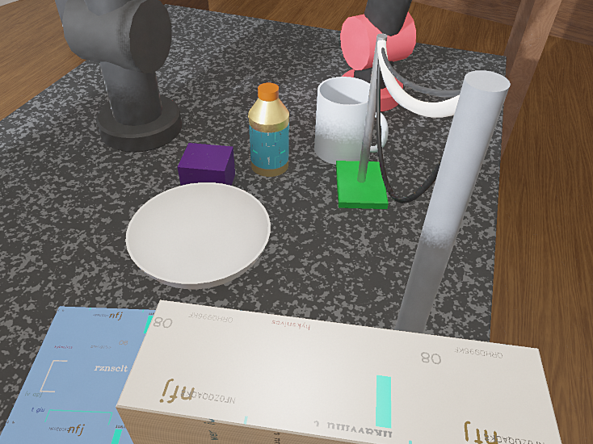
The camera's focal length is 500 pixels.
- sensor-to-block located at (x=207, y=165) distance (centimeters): 71
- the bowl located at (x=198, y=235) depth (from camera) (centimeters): 68
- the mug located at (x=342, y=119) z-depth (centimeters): 75
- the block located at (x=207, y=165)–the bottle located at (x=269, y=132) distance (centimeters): 10
